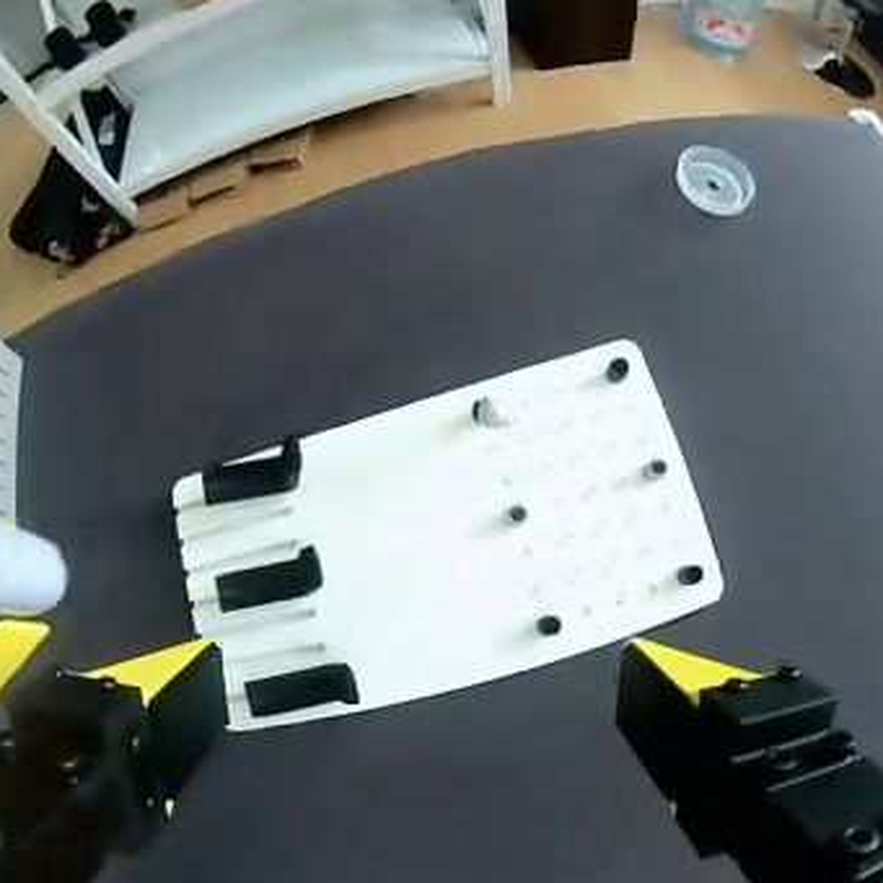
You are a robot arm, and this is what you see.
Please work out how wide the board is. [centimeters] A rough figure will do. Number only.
16

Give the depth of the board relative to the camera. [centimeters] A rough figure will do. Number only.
29

